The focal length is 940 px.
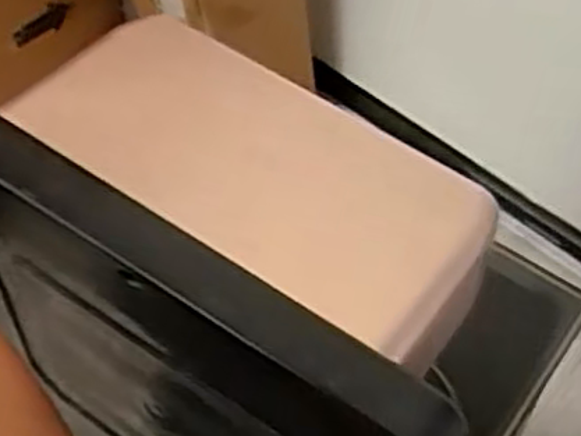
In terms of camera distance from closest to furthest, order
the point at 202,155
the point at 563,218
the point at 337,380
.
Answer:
the point at 337,380 → the point at 202,155 → the point at 563,218

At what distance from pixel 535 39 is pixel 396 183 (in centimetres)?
114.9

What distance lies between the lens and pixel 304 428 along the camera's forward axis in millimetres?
418

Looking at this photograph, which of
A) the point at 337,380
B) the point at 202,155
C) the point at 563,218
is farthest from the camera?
the point at 563,218

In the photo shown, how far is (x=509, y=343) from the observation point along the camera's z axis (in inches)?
29.03

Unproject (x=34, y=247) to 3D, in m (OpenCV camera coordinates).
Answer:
(-0.124, 0.015, 0.465)

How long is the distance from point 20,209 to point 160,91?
0.092 metres

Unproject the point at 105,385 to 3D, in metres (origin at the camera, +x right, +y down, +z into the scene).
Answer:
(-0.106, 0.096, 0.543)

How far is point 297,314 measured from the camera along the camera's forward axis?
404 millimetres

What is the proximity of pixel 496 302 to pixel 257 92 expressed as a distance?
0.344m

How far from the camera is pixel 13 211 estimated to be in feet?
1.468

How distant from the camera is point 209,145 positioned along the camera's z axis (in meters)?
0.458

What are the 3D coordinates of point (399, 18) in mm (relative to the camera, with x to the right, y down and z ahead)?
(187, -341, 1611)

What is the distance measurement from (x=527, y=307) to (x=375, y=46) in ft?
3.281

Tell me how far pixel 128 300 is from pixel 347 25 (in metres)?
1.306

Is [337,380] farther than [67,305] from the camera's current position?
No

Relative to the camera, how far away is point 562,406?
1.475 m

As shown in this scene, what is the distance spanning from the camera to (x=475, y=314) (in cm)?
74.7

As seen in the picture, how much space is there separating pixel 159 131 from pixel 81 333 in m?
0.123

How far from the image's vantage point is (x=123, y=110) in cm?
47.2

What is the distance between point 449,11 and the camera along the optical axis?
60.72 inches

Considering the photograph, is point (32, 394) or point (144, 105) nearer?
point (32, 394)
